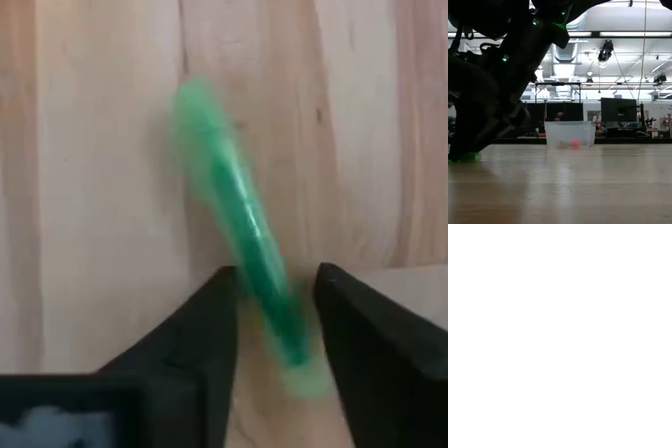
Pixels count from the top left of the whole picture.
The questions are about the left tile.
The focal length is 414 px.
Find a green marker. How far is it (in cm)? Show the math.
Position in the image: (226, 183)
Endpoints: (183, 83), (294, 368)
Apparent size = sqrt((294 - 183)**2 + (368 - 83)**2) = 306 px
Real size ~ 7.7 cm
Depth = focal length * real size / apparent size = 414 * 7.7 / 306 = 10.4 cm
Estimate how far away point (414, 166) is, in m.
0.102
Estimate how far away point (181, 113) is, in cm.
10.8
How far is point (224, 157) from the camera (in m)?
0.105
